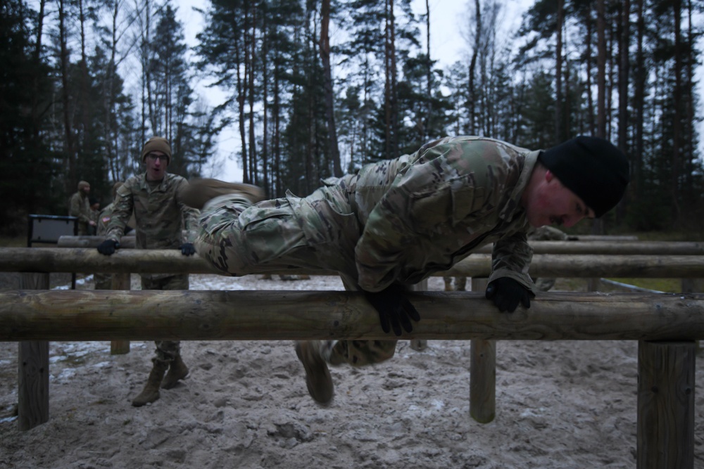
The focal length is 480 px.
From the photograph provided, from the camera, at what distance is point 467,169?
1.81 m

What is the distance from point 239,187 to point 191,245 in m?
0.89

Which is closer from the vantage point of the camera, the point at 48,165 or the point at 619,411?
the point at 619,411

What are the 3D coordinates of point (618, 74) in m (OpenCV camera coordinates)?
(10.30, -6.21, 18.61)

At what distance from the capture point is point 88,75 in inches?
828

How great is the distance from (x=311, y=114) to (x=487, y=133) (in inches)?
401

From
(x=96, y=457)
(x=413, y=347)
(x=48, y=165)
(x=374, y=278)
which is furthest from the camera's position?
(x=48, y=165)

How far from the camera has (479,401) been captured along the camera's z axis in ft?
11.9

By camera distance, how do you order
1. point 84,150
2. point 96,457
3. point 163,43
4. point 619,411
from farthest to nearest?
1. point 163,43
2. point 84,150
3. point 619,411
4. point 96,457

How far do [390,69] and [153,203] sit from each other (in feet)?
50.7

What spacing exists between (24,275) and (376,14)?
17.3 meters

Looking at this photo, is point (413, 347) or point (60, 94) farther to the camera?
point (60, 94)

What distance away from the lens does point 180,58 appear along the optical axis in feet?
83.1

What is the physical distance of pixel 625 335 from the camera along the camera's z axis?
2266mm

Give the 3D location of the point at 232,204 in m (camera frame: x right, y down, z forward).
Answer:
(-0.66, -0.16, 2.66)

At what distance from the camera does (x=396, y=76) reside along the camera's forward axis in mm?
18281

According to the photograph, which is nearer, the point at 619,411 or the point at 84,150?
the point at 619,411

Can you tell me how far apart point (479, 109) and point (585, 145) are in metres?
27.0

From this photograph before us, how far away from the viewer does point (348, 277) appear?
255 cm

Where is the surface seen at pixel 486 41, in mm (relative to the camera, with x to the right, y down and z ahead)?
(6601, -9479, 23562)

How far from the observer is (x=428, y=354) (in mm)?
5230

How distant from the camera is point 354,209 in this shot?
2.34 m

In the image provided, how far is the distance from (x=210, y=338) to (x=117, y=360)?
343cm
